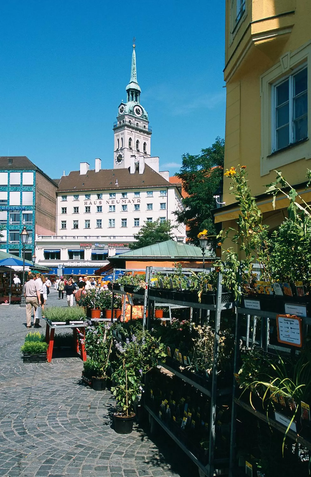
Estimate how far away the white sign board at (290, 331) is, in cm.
292.8
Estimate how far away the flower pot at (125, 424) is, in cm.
533.6
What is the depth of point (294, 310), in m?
2.912
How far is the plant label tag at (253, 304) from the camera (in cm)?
336.7
